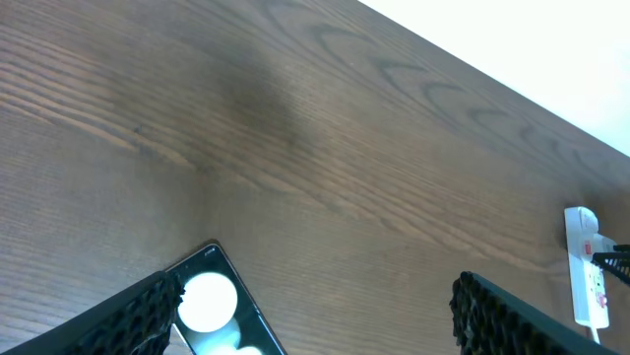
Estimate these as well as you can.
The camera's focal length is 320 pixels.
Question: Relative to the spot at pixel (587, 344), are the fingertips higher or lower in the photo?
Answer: The fingertips are higher in the photo.

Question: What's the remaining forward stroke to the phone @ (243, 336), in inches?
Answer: Still 5.8 in.

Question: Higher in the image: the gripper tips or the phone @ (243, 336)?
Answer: In the image, the gripper tips appear higher than the phone @ (243, 336).

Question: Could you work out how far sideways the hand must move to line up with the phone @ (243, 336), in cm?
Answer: Best guess: 7.5 cm to the left.

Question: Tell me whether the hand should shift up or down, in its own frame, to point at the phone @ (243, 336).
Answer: The gripper should go down.

